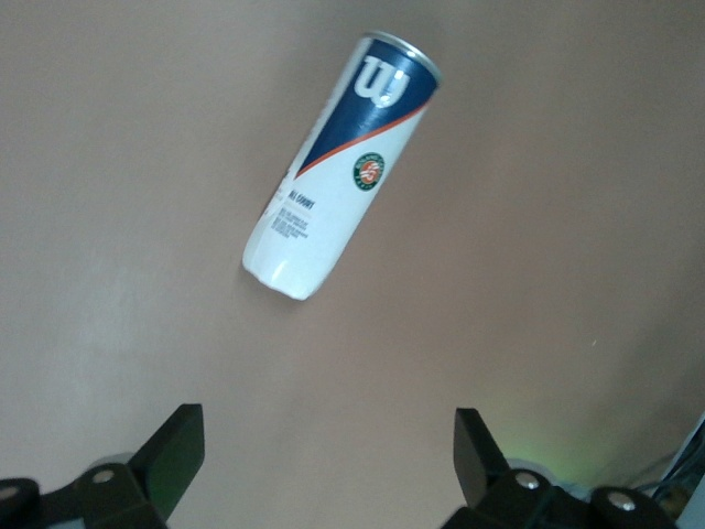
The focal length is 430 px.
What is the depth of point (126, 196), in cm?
35.2
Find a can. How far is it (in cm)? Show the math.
Location: (386, 87)
Endpoints: (272, 287), (410, 44)
Size in pixels = sqrt((410 - 272)^2 + (287 - 44)^2) = 279 px
True size: about 20.9 cm
Distance from the camera = focal length * true size / size in pixels = 430 * 20.9 / 279 = 32.2 cm
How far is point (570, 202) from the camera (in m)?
0.47
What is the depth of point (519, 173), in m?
0.45
